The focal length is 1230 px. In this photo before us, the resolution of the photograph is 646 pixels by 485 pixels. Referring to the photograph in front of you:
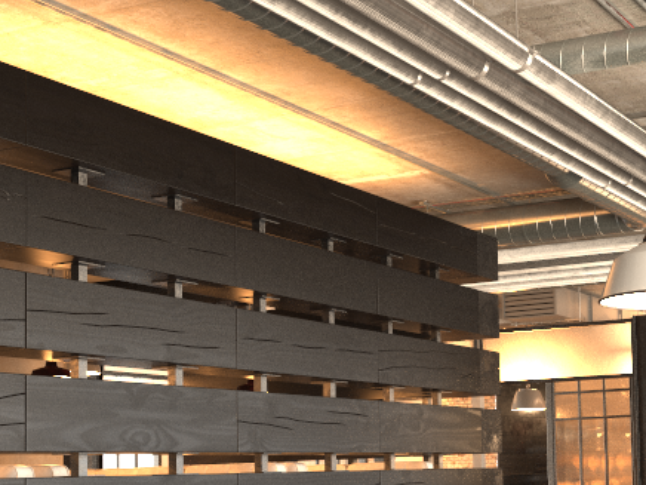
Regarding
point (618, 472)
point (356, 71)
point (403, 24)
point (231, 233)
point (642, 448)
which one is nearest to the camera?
point (403, 24)

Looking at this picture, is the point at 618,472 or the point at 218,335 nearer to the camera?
the point at 218,335

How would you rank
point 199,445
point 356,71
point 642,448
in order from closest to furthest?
point 356,71 < point 199,445 < point 642,448

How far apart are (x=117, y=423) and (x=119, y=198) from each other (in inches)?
36.8

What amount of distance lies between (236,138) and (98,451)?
2654mm

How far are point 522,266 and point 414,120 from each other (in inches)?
105

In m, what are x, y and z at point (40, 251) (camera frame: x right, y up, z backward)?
(-1.05, -0.05, -5.14)

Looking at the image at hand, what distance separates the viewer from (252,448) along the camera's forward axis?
597 cm

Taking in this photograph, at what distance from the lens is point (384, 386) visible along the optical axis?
7.17 metres

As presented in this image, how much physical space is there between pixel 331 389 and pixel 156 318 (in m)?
1.49

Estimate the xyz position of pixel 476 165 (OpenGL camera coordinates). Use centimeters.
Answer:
(97, 49, -786)

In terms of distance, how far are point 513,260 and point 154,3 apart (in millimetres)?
4330

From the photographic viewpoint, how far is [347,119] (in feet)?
22.8

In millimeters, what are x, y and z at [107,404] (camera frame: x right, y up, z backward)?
(-844, -664, -5263)

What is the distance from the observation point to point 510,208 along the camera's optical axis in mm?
8548

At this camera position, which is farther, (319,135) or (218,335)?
(319,135)

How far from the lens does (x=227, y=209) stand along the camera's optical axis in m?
6.19

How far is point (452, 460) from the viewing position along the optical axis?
61.5 ft

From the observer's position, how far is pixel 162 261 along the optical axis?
222 inches

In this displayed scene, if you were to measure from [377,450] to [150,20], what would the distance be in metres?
2.59

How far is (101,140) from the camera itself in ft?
17.8

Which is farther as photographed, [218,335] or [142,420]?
[218,335]

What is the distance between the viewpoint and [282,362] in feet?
20.5
